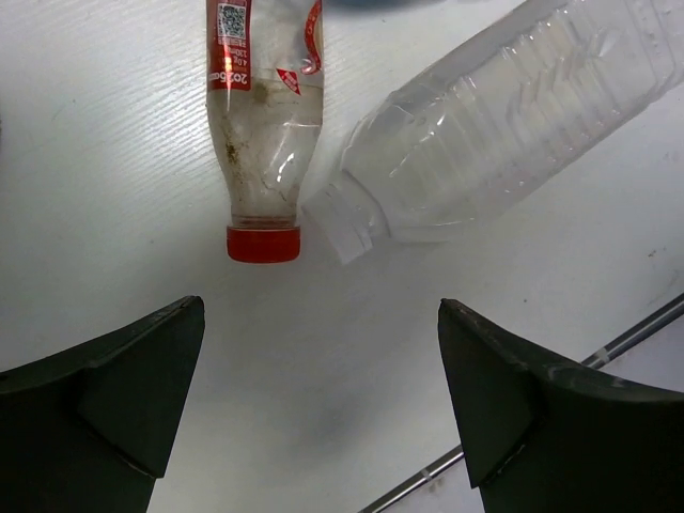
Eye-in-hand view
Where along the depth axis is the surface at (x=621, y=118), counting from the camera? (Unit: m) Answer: ~0.211 metres.
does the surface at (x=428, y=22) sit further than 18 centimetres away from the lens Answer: Yes.
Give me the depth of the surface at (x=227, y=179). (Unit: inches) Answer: ~8.5 inches.
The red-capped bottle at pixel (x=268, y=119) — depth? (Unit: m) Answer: ~0.208 metres.
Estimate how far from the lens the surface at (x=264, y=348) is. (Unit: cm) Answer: ~26.1 centimetres.
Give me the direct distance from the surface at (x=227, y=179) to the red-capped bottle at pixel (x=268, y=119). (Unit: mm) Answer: ~37 millimetres.
